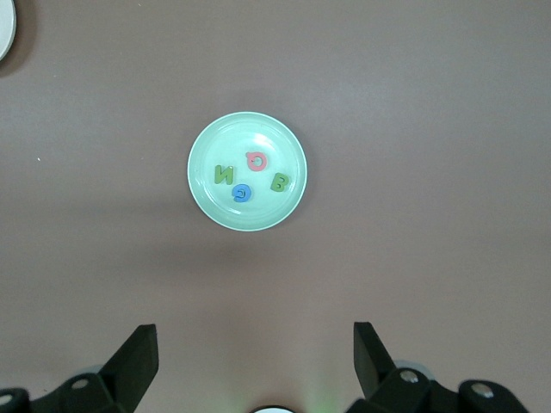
I need the width of the light green plate. Tell me briefly.
Answer:
Side to side, the width of the light green plate is about 0.198 m.
Compute the depth of the green p-like letter near <226, 174> in camera coordinates. Tell me briefly.
Answer:
Looking through the camera, the green p-like letter near <226, 174> is about 0.572 m away.
Quick one: depth of the light green plate? Tell me briefly.
Answer:
The light green plate is at a depth of 0.572 m.
